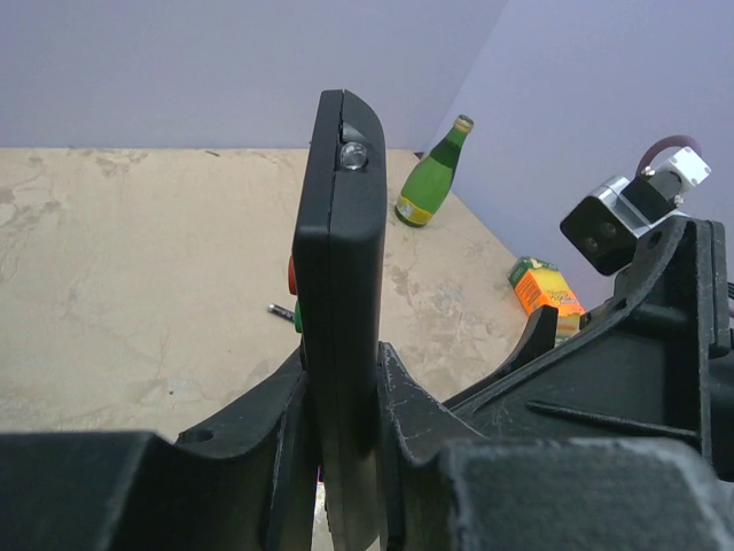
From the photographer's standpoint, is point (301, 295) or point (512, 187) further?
point (512, 187)

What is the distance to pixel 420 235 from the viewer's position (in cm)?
73.0

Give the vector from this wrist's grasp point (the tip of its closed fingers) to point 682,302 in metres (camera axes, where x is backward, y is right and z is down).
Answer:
(-0.003, 0.114, -0.016)

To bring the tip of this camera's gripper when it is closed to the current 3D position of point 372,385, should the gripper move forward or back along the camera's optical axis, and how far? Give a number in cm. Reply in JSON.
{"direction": "back", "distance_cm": 5.2}

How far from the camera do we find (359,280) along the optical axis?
0.228 ft

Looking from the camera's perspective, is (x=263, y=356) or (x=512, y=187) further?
(x=512, y=187)

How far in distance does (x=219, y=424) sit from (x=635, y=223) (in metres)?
0.218

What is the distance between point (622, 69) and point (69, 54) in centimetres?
74.1

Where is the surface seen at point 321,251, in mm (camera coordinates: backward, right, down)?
(-65, -8, -4)

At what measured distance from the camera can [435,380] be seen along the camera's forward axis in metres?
0.529

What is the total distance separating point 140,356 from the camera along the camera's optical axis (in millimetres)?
402

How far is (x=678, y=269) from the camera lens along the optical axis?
157 millimetres

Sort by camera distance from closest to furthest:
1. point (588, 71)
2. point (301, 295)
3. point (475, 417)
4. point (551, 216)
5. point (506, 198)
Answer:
1. point (301, 295)
2. point (475, 417)
3. point (588, 71)
4. point (551, 216)
5. point (506, 198)

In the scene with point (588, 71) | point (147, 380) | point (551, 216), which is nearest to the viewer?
point (147, 380)

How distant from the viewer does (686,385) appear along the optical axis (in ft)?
0.461

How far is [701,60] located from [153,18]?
70.4 cm

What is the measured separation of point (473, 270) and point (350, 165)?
672 mm

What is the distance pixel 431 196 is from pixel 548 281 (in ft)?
0.747

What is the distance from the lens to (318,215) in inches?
2.57

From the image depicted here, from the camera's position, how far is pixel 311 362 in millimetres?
86

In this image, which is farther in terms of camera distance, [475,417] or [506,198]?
[506,198]

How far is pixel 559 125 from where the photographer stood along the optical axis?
763 mm

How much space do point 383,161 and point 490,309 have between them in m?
0.622

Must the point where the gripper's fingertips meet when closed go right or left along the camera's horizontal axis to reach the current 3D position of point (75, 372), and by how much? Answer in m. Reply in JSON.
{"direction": "left", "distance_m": 0.242}

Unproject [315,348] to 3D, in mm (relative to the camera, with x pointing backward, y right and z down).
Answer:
(-82, -11, 13)

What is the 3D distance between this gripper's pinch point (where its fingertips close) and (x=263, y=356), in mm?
328

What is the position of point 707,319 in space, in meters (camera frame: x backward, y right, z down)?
(-0.143, 0.108, 0.013)
